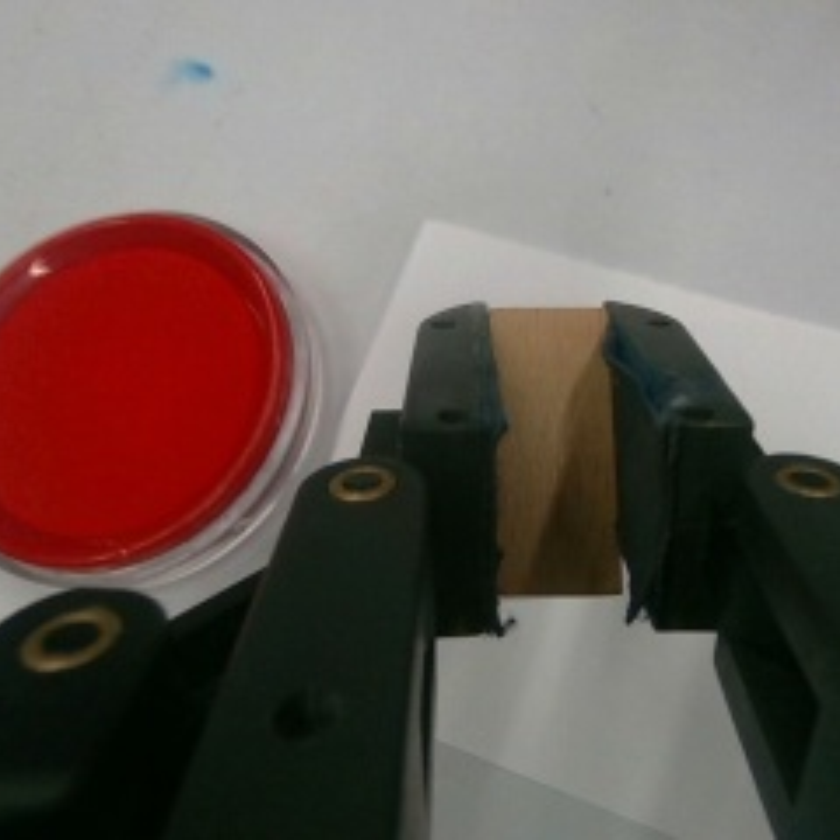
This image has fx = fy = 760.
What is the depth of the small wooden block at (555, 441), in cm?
9.9
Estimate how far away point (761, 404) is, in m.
0.149
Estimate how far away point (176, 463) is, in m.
0.145
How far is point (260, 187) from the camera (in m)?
0.179
